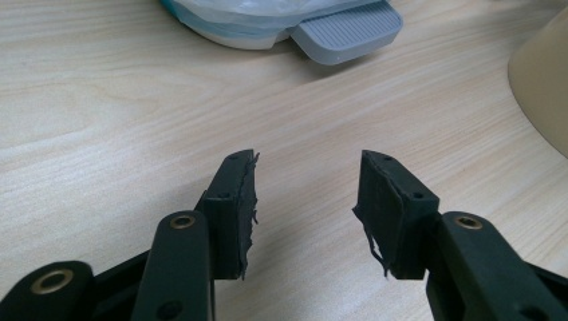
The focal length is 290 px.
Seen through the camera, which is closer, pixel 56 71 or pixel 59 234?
pixel 59 234

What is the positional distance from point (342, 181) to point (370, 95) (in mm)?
65

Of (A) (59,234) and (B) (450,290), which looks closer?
(B) (450,290)

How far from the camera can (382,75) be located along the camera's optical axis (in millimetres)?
192

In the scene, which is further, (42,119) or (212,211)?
(42,119)

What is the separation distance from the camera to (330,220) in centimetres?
13.8

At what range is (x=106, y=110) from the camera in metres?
0.137

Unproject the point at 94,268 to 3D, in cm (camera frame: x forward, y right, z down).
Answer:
(10.8, -7.1, 4.0)

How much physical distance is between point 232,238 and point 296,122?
0.096m

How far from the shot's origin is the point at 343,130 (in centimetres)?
16.4

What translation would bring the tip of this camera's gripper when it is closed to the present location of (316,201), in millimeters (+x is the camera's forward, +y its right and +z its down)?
(27, 6, 12)

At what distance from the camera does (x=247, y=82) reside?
0.538ft

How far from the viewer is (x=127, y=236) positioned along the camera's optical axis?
116mm

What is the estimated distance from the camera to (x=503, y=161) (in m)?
0.182

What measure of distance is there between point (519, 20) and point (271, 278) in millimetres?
326

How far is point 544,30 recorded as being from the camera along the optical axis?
21.7 centimetres

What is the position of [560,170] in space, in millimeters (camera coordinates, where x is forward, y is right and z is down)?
(190, 182, 6)

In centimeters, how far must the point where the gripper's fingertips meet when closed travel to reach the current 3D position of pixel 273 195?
2.9

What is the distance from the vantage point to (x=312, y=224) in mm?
135

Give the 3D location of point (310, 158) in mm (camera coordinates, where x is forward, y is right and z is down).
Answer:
(151, 13, -1)

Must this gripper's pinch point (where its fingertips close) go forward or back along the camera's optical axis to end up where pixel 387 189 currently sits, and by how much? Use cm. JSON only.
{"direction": "back", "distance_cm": 3.2}

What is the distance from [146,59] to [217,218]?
12.1cm

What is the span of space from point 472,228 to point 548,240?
14.6 centimetres

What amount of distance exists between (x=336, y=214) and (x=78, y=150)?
0.120 meters

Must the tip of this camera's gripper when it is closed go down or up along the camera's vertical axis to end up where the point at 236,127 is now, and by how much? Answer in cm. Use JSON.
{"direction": "up", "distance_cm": 2.4}

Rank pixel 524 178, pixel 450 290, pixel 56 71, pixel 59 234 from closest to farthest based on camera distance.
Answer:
pixel 450 290, pixel 59 234, pixel 56 71, pixel 524 178

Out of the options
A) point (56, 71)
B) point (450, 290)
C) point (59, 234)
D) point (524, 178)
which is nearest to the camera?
point (450, 290)
